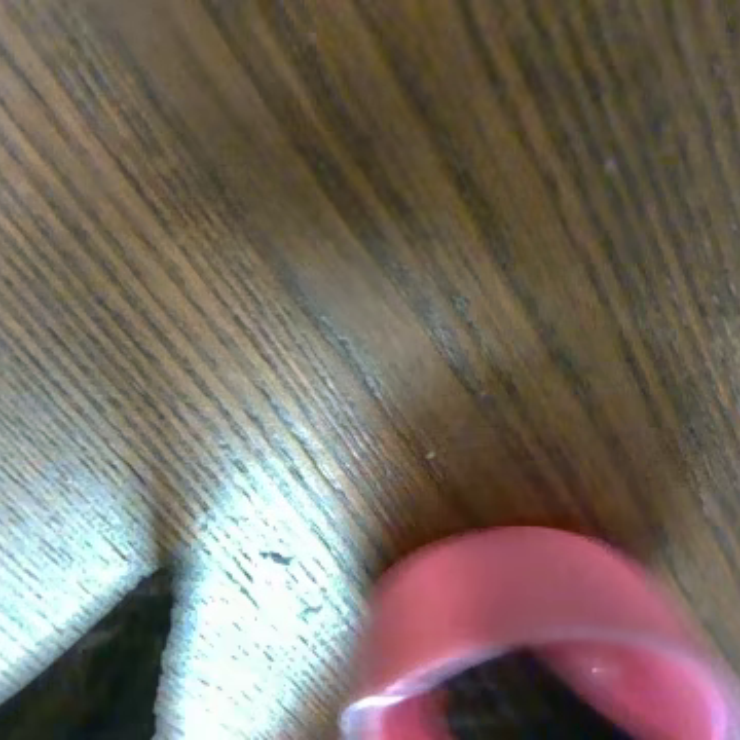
Operator: What is the vertical displacement of the pink scoop from the gripper axis in the end effector's frame? Measure in metres. Positive means up.
Robot: 0.011
Operator: how far is the pink scoop off the gripper centerline, left or right? Measure in metres. Positive means right.
Robot: 0.026
